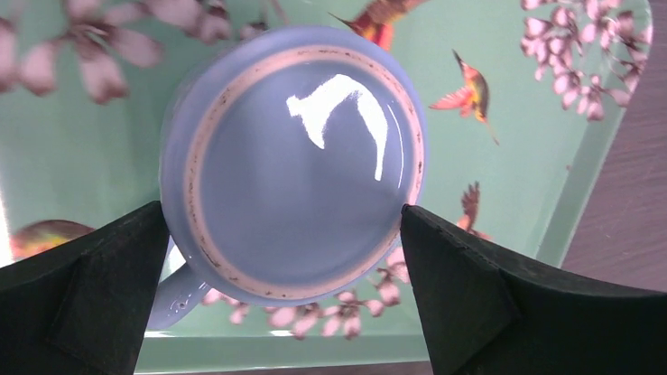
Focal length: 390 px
Operator: Would a left-to-right scan of this photo reach the blue mug before the handle?
Robot: No
Operator: A box must be placed so both the blue mug and the handle are to its left in the image. Which one should it sit just beside, the blue mug or the handle?
Robot: The blue mug
Operator: If this photo were flipped top to bottom, which half would the part of the green tray located at x=23, y=158 appear in, left or right?
Robot: Left
Operator: If fog creeps into the image from the top edge, which of the blue mug or the handle is swallowed first?
Robot: The blue mug
